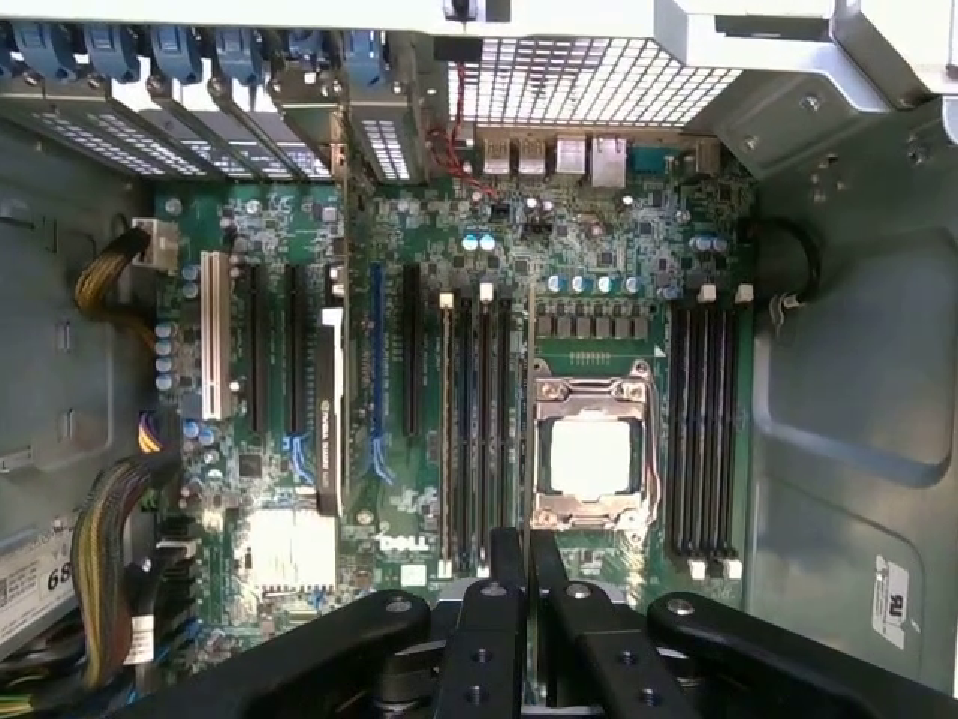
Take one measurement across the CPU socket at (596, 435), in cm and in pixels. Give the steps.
Physical size ≈ 8.2 cm
Endpoints: (595, 528), (597, 378)
Size in pixels = √((597 − 595)² + (528 − 378)²) = 150 px
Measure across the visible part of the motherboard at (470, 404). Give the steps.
Physical size ≈ 30.7 cm
Endpoints: (178, 427), (748, 383)
Size in pixels = √((748 − 178)² + (427 − 383)²) = 572 px
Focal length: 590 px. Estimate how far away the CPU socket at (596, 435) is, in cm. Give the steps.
Distance = focal length × physical size ÷ size in pixels = 590 × 8.2 ÷ 150 = 32.3 cm
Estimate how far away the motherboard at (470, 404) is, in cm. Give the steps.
Distance = focal length × physical size ÷ size in pixels = 590 × 30.7 ÷ 572 = 31.7 cm
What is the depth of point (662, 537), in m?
0.33
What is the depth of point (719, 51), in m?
0.18
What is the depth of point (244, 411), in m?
0.31
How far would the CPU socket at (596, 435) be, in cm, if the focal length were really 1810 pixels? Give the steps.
Distance = focal length × physical size ÷ size in pixels = 1810 × 8.2 ÷ 150 = 98.9 cm
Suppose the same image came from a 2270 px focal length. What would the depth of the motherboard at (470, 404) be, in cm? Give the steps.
Distance = focal length × physical size ÷ size in pixels = 2270 × 30.7 ÷ 572 = 121.8 cm
